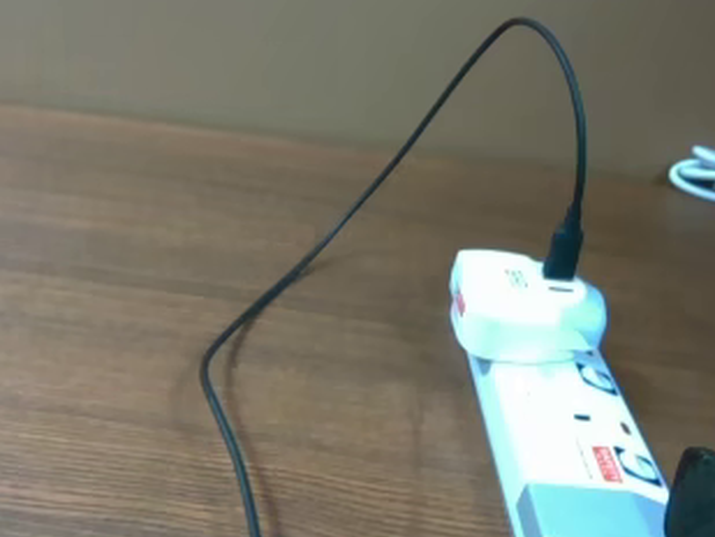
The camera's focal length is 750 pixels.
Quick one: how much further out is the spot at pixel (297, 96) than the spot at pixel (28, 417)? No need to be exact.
about 28cm

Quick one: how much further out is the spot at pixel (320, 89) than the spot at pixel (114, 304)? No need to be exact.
about 20cm

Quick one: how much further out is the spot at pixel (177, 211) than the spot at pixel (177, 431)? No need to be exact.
about 16cm

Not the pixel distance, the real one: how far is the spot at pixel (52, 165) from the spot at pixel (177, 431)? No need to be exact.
about 27cm

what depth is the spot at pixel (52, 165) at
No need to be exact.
about 51cm

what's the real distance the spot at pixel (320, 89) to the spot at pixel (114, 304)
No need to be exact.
about 28cm

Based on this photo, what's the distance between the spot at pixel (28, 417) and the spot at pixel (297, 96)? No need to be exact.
about 36cm

